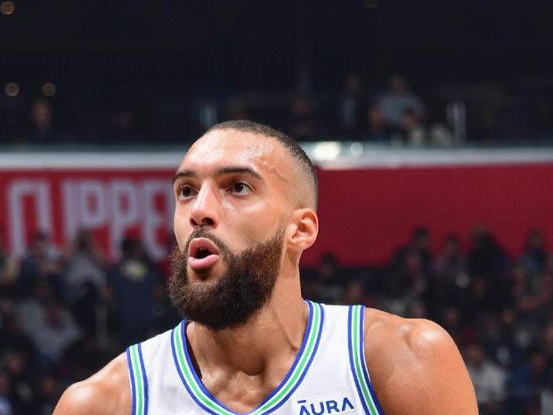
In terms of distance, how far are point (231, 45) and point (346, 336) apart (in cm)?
1538

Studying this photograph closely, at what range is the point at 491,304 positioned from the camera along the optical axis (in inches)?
508

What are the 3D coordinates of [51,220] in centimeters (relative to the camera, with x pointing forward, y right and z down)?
(1340, -252, 14)

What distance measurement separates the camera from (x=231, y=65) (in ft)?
58.7

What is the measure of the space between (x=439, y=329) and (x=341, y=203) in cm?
1095

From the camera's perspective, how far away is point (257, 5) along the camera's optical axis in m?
17.9

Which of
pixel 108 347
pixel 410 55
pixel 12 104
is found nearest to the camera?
pixel 108 347

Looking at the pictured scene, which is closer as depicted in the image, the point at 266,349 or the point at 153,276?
the point at 266,349

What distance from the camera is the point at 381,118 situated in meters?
14.4

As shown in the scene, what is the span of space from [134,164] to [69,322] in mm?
2254

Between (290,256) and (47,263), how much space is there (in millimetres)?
9782

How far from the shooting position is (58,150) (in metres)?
13.6

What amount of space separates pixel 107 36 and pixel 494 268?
24.9 feet

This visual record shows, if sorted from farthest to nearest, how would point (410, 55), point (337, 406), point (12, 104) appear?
point (410, 55)
point (12, 104)
point (337, 406)

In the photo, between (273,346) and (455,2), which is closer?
(273,346)

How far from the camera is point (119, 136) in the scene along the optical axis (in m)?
14.0

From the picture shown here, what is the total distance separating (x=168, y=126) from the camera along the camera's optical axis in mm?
14618

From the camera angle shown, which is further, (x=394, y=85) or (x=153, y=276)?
(x=394, y=85)

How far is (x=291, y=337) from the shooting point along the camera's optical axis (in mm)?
2953

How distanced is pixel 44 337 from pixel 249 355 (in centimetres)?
954

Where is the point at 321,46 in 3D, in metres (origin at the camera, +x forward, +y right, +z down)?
(17.62, 0.65, -2.36)

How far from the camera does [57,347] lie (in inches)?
476

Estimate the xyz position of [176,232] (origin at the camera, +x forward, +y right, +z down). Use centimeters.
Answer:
(286, -24, 6)
